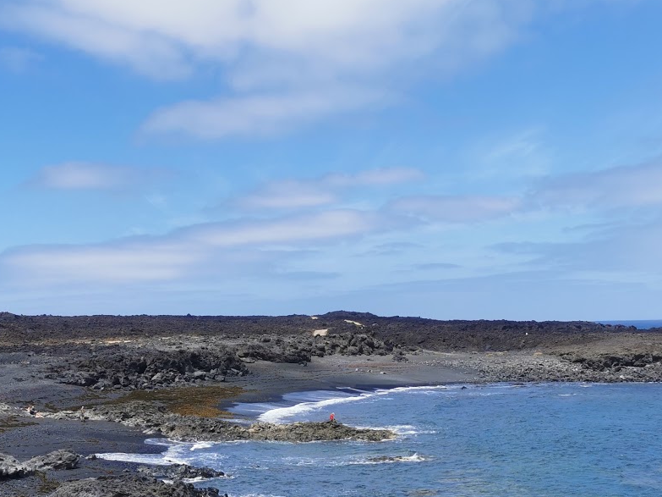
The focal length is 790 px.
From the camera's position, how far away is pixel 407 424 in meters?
36.6

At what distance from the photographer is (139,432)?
31.5 m

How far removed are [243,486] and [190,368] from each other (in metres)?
31.6

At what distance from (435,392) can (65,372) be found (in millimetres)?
23823

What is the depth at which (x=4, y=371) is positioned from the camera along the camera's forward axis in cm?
4745

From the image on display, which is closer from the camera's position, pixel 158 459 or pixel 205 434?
pixel 158 459

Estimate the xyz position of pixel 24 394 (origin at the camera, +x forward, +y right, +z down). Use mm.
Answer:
(39796, -16279, 7729)

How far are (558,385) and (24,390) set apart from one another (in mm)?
38318

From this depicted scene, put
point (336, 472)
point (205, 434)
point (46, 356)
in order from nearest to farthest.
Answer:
1. point (336, 472)
2. point (205, 434)
3. point (46, 356)

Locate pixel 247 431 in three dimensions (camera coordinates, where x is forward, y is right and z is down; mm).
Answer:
(32403, -3549, 7757)

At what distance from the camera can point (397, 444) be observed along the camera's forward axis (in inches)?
1210

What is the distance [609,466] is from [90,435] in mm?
18932

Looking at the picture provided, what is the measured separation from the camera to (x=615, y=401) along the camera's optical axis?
48.7 metres

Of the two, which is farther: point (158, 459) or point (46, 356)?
point (46, 356)

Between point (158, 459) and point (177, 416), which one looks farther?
point (177, 416)

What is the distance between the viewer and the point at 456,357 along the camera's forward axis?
241 feet

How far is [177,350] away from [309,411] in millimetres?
21931

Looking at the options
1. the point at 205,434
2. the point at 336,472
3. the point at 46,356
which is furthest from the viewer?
the point at 46,356

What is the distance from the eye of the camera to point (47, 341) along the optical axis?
2754 inches

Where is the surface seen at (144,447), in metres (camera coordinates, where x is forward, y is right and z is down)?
(28.28, -7.00, 7.46)

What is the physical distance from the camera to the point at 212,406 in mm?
40361

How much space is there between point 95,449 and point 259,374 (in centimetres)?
3028

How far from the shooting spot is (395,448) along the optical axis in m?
29.7
